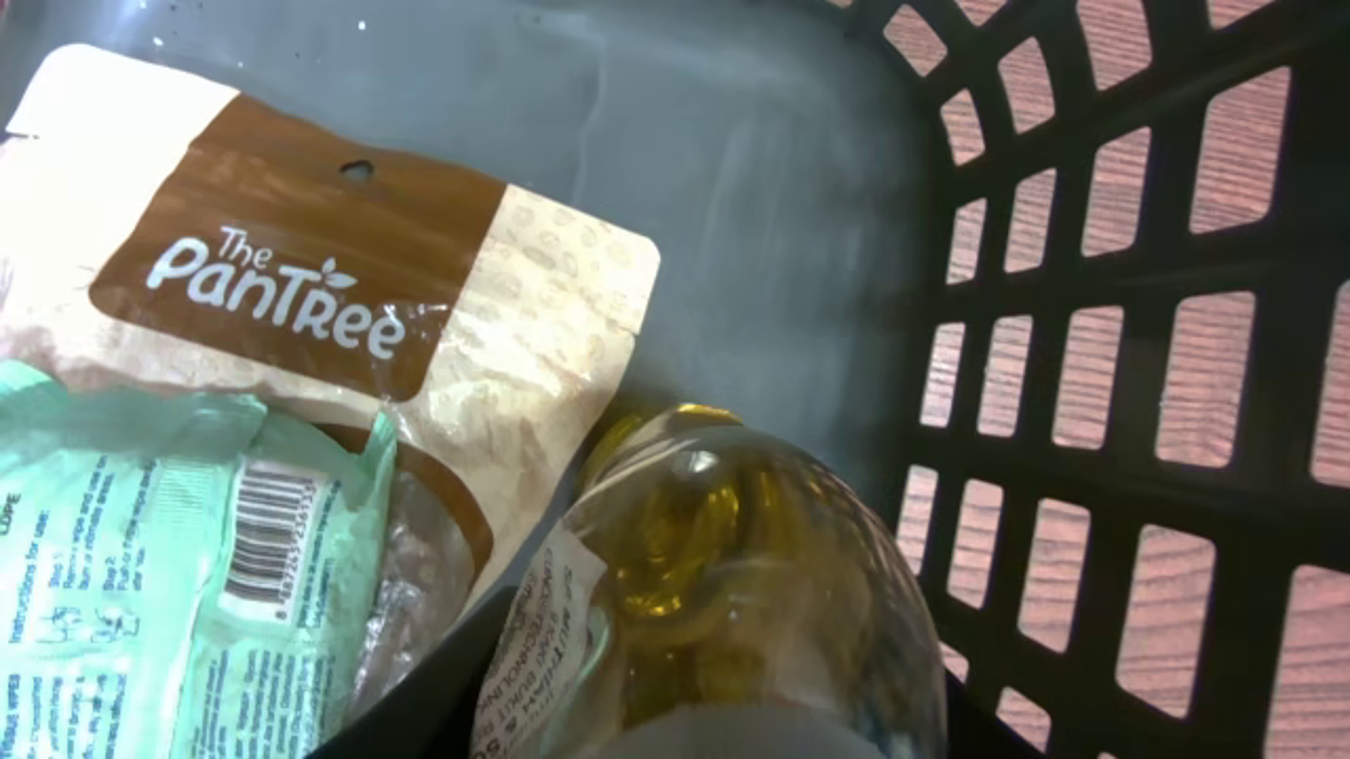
Along the camera's viewing axis, the black barcode is 13 cm out.
